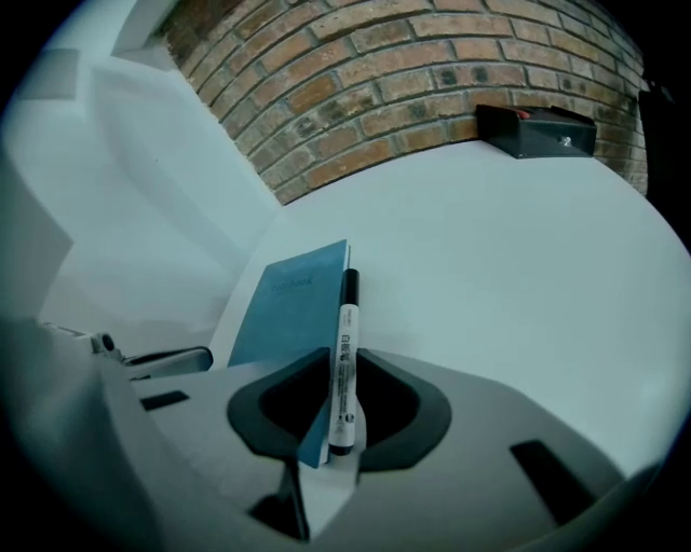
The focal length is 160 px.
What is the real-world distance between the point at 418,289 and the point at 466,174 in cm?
20.9

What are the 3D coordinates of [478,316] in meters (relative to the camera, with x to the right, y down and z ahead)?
(0.096, 0.032, 0.095)

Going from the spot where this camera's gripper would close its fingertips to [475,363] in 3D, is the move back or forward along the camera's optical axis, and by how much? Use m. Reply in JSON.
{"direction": "back", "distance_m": 0.027}

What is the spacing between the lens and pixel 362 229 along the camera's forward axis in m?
0.211

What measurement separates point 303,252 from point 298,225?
0.330 ft

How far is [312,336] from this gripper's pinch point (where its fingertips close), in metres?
0.035

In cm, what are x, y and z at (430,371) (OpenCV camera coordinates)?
(4.3, 5.0, 6.9)

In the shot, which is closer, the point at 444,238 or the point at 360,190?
the point at 444,238

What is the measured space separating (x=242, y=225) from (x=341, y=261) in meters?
0.313

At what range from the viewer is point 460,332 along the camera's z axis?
0.314 feet

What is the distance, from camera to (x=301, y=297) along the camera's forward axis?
0.553 ft

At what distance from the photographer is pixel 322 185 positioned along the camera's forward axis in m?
0.401

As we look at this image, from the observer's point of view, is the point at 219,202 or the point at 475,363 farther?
the point at 219,202

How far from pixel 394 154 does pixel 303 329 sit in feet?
1.308

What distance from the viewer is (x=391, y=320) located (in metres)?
0.125

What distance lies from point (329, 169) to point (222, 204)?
26.6cm

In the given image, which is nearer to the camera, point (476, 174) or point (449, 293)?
point (449, 293)

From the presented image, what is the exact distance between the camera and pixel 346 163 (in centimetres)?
34.9

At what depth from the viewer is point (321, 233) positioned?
25.2 cm

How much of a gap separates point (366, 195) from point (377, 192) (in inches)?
0.77

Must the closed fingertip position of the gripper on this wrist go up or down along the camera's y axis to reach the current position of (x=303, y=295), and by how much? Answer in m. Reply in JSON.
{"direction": "up", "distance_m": 0.027}

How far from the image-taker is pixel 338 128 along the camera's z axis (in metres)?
0.288

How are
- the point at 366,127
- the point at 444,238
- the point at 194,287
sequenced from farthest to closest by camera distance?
the point at 366,127
the point at 194,287
the point at 444,238

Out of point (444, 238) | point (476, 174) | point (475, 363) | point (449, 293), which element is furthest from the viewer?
point (476, 174)

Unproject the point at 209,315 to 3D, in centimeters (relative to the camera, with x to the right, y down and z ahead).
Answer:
(-26.1, 8.5, 25.8)

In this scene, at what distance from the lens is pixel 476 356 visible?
0.082 metres

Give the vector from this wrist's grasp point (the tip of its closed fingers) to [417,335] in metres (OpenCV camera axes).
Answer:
(0.060, -0.006, 0.003)
